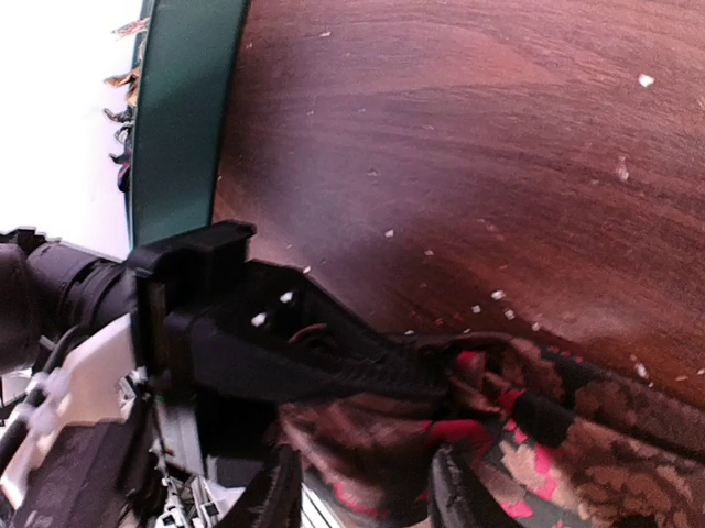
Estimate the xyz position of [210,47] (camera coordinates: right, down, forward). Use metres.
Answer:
(-0.124, -0.181, 0.263)

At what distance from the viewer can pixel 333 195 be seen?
7.20 inches

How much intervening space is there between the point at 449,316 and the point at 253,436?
0.082 meters

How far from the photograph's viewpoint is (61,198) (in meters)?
0.531

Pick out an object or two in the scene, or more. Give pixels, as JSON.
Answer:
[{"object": "tie", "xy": [551, 440]}]

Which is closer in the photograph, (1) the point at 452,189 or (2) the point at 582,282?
(2) the point at 582,282

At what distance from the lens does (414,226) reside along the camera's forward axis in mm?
142

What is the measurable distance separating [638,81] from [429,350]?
0.109m

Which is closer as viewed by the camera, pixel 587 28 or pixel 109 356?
pixel 587 28

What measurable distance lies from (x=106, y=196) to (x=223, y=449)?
67.0 centimetres

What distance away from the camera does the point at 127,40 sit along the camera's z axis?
1.181 ft

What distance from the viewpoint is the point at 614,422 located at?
0.268ft

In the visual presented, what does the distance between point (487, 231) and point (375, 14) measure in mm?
112

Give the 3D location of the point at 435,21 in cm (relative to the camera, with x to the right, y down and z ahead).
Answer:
(2.9, -9.1, 12.0)

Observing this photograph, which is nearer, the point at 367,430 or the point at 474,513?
the point at 474,513

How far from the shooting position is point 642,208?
7.5 centimetres

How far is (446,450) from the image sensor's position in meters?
0.082

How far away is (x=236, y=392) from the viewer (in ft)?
0.336
